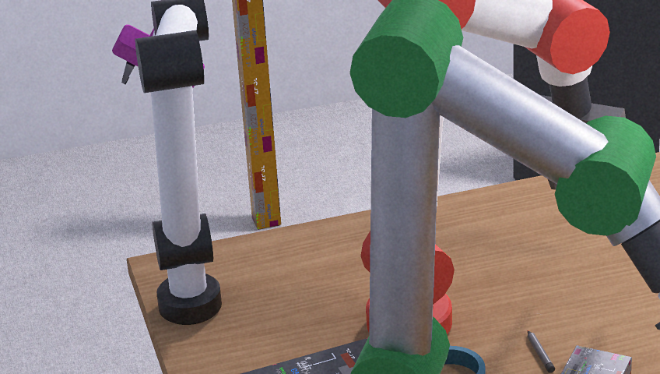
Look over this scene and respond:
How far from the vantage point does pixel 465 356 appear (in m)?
2.220

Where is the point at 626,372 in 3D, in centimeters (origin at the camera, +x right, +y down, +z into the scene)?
(37.7, 23.5, 216.5)

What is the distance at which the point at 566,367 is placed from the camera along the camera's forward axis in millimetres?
2170

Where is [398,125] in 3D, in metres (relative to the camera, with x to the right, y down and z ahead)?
(0.072, -0.064, 1.773)

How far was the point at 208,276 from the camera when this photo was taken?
7.821ft

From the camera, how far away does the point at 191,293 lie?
92.03 inches

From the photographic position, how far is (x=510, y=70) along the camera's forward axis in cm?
491.0

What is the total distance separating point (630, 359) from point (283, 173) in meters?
2.385

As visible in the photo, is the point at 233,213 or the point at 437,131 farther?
the point at 233,213

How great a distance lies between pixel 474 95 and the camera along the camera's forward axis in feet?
5.784

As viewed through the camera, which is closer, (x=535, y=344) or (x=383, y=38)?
(x=383, y=38)

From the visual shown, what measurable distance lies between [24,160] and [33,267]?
0.549m

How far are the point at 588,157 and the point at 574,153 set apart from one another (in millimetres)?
16

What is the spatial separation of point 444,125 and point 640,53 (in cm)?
63.2

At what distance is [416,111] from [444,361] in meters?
0.384

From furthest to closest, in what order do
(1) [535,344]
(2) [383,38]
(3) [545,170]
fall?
(1) [535,344] → (3) [545,170] → (2) [383,38]

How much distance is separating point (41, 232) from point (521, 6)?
2431mm

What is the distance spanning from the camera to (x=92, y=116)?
182.92 inches

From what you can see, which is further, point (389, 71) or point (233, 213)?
point (233, 213)

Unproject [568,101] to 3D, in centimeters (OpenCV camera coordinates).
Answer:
(31.0, -11.1, 221.3)

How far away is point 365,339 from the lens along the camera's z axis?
88.87 inches

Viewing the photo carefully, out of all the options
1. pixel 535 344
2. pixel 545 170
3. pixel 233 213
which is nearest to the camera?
pixel 545 170

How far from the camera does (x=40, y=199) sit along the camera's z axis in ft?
14.581
